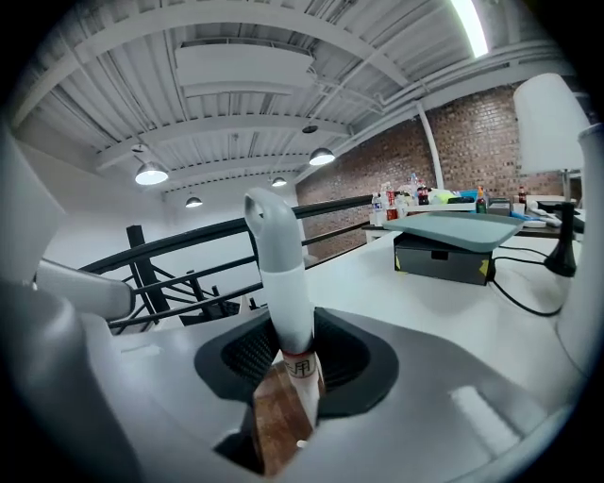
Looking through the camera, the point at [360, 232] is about 3.70 metres away.
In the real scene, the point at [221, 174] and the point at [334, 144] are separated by 4.03 metres, point to point.
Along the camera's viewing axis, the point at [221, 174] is 4.58 metres out.
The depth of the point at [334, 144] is 3.79 metres.
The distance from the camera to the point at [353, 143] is 3.11 metres.
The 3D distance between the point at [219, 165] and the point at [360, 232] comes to 4.47 metres.
